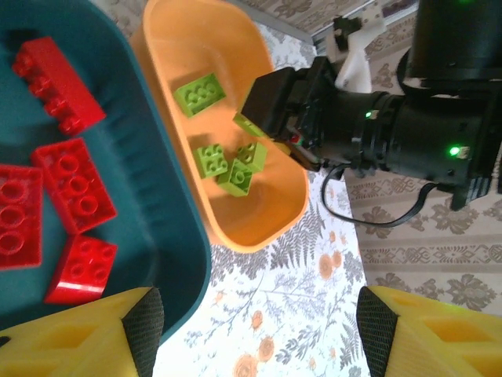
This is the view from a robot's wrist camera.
> To have a horizontal scan of the image reach the red lego brick at <41, 63> before the lime green brick at <196, 96>, should it begin at the left or right edge?
left
> Turned a quarter turn clockwise, would the lime green brick at <196, 96> sit above the red lego brick at <41, 63> in the picture?
no
